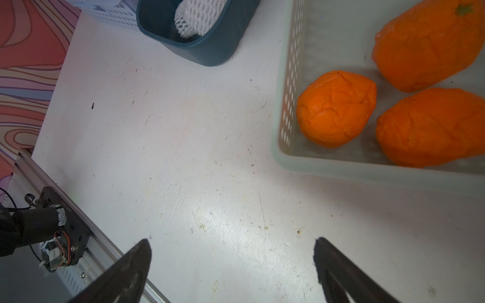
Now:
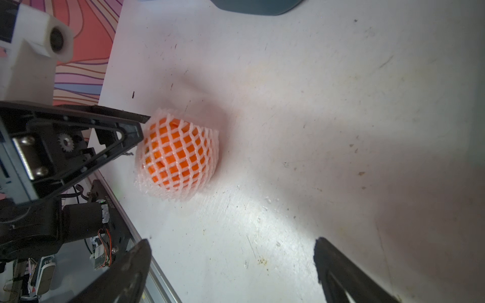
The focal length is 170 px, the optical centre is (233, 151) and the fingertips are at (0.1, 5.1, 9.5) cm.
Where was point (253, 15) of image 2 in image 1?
[196, 62]
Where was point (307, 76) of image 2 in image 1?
[227, 108]
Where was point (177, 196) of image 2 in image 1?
[138, 191]
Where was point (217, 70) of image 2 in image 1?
[172, 96]
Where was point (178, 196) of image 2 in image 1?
[139, 191]
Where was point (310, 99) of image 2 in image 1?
[228, 122]
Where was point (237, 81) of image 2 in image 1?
[186, 106]
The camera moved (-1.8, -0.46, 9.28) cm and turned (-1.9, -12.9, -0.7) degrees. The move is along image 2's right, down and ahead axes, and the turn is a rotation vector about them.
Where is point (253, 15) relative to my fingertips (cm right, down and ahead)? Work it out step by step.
Same point in image 1: (196, 62)
Lens distortion: small
Corrected for the turn = (196, 62) rotated by (1.9, 12.9, 0.7) degrees = (236, 57)
Disparity in y = 57 - 15 = 42 px
Pixels from centre = 57 - 151 = -94 px
Depth = (focal length * move down - pixels from centre * move ahead) / disparity = (170 * (-0.46) - (-94) * 9.28) / 42 = (-78.2 - (-872.32)) / 42 = 794.12 / 42 = 18.9 cm
Right of the camera: about 2.2 cm
Down from the camera: about -14.2 cm
From the fingertips = (right, down, depth) - fingertips = (2.2, -14.2, 18.9) - (0.1, 5.1, 9.5) = (2.1, -19.3, 9.4) cm
Between the fingers? no
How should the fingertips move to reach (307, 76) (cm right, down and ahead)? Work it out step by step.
Same point in image 1: (227, 108)
Lens distortion: small
Corrected for the turn = (227, 108) rotated by (1.9, 12.9, 0.7) degrees = (266, 101)
Disparity in x = 266 - 307 = -41 px
Pixels from centre = 266 - 233 = 33 px
Depth = (focal length * move right - pixels from centre * move ahead) / disparity = (170 * (-1.8) - 33 * 9.28) / (-41) = (-306 - 306.24) / (-41) = -612.24 / (-41) = 14.9 cm
Right of the camera: about 6.4 cm
Down from the camera: about -6.1 cm
From the fingertips = (right, down, depth) - fingertips = (6.4, -6.1, 14.9) - (0.1, 5.1, 9.5) = (6.3, -11.2, 5.4) cm
Between the fingers? no
